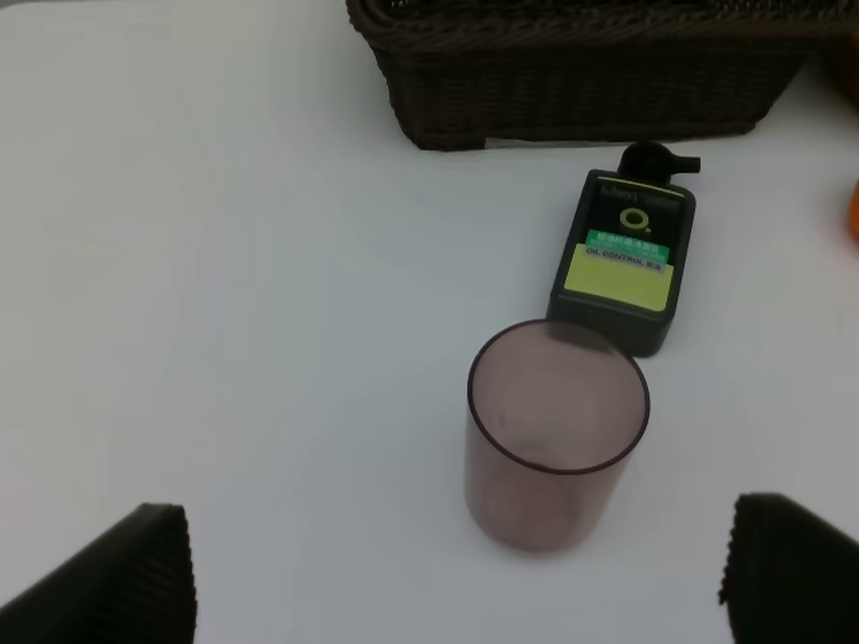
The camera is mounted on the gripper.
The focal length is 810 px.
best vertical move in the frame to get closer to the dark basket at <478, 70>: up
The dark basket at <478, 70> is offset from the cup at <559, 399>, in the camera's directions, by 3.0 centimetres left, 18.1 centimetres up and 11.4 centimetres forward.
